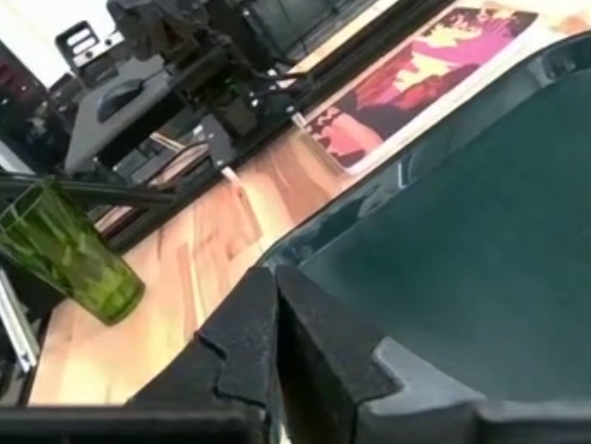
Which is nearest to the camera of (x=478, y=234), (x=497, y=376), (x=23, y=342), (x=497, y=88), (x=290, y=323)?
(x=290, y=323)

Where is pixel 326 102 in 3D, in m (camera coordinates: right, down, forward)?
(0.034, -0.142, 0.659)

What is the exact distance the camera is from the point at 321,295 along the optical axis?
9.2cm

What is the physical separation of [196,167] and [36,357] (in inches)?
12.01

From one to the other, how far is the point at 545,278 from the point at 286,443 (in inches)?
6.93

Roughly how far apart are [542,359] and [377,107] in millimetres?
335

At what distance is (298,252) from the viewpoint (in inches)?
18.13

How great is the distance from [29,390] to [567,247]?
53.4 cm

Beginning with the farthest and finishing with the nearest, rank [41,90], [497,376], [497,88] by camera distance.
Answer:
[41,90] > [497,88] > [497,376]

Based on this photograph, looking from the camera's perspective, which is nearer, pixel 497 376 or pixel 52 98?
pixel 497 376

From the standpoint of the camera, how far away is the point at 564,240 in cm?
34.0

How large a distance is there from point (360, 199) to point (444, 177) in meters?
0.066

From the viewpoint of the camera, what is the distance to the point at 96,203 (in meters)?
0.675

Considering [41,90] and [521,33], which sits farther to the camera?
[41,90]

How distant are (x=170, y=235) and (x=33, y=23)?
2307mm

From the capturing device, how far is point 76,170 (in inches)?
36.93

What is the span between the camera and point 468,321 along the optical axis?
1.098 ft

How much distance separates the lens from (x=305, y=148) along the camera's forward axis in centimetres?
61.5

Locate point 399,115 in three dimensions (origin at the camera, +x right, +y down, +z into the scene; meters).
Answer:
(0.096, -0.101, 0.536)

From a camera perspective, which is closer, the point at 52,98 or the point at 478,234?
the point at 478,234

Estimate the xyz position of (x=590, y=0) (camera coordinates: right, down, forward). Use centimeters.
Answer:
(25.2, -19.2, 50.4)

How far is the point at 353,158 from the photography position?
52.6 centimetres

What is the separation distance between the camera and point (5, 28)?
2.437 m
